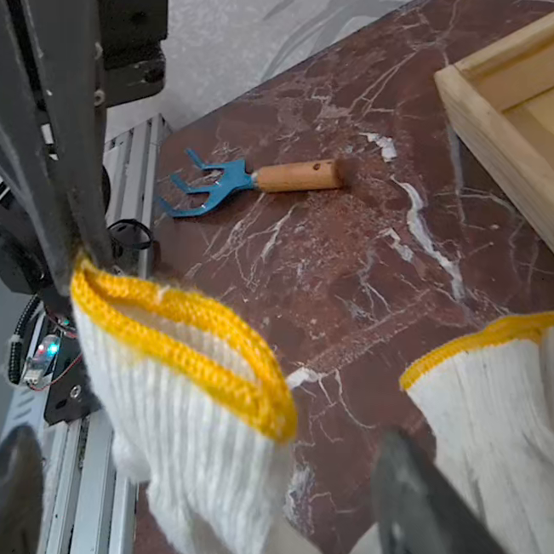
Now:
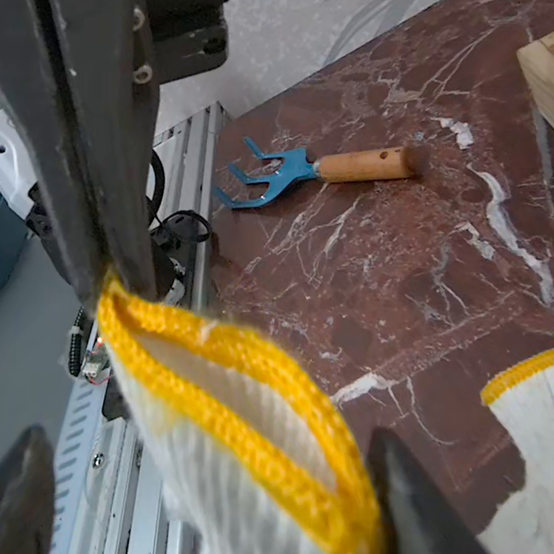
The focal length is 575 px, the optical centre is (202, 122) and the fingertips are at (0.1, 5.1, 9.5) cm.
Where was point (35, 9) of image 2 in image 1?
[17, 41]
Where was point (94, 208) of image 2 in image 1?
[67, 202]
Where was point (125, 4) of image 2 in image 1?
[89, 39]
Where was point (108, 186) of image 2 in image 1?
[79, 185]
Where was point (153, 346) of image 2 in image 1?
[119, 306]
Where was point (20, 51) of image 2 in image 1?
[5, 75]
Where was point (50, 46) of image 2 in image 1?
[30, 72]
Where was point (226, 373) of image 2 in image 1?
[176, 325]
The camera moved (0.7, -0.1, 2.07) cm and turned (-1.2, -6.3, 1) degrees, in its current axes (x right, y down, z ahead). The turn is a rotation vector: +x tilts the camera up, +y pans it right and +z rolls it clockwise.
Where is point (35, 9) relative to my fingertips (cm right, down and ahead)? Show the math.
Same point in image 1: (17, 41)
Lens distortion: small
Corrected for the turn = (17, 41) rotated by (1.2, 6.3, -1) degrees = (83, 34)
Parallax in x = 83 - 35 = 48 px
Pixels from centre = 83 - 202 = -119 px
Depth = (focal length * move right - pixels from centre * move ahead) / parallax = (575 * 0.7 - (-119) * 2.07) / 48 = (402.5 - (-246.33)) / 48 = 648.83 / 48 = 13.5 cm
Right of the camera ≈ -3.9 cm
Down from the camera ≈ -2.5 cm
From the fingertips = (right, down, depth) - fingertips = (-3.9, -2.5, 13.5) - (0.1, 5.1, 9.5) = (-4.0, -7.6, 4.0) cm
Between the fingers? no
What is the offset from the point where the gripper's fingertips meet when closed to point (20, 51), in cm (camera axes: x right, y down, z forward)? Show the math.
Same point in image 1: (5, 75)
Lens distortion: small
Corrected for the turn = (5, 75) rotated by (1.2, 6.3, -1) degrees = (72, 67)
Parallax in x = 72 - 20 = 52 px
Pixels from centre = 72 - 202 = -130 px
Depth = (focal length * move right - pixels from centre * move ahead) / parallax = (575 * 0.7 - (-130) * 2.07) / 52 = (402.5 - (-269.1)) / 52 = 671.6 / 52 = 12.9 cm
Right of the camera = (x - centre x) * depth / focal length = (20 - 202) * 12.9 / 575 = -4.1 cm
Down from the camera = (y - centre y) * depth / focal length = (51 - 122) * 12.9 / 575 = -1.6 cm
From the fingertips = (right, down, depth) - fingertips = (-4.1, -1.6, 12.9) - (0.1, 5.1, 9.5) = (-4.2, -6.7, 3.4) cm
Between the fingers? no
